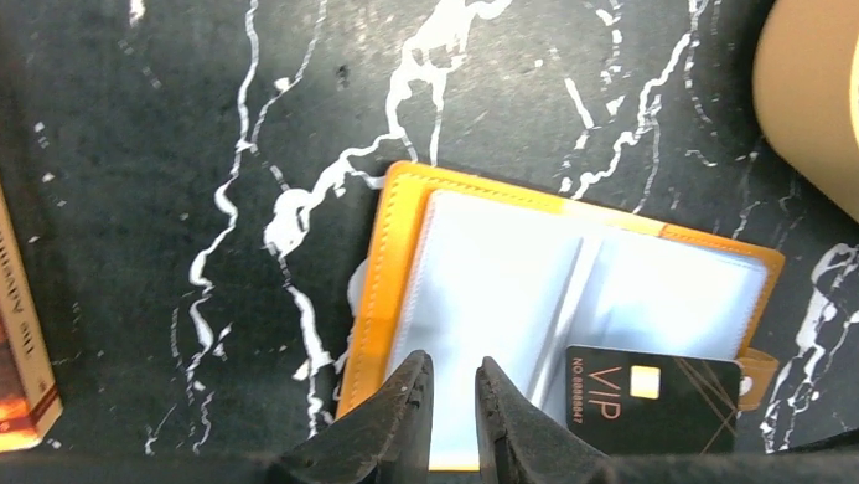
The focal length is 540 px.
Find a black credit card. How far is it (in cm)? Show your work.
Position in the image: (650, 402)
Endpoints: (567, 397), (736, 414)
Size in pixels = sqrt((736 - 567)**2 + (414 - 397)**2) = 170 px
Physical size ~ 5.1 cm
Depth = focal length * physical size / size in pixels = 540 * 5.1 / 170 = 16.2 cm
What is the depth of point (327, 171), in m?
0.16
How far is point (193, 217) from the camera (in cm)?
15.1
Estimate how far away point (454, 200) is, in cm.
16.3
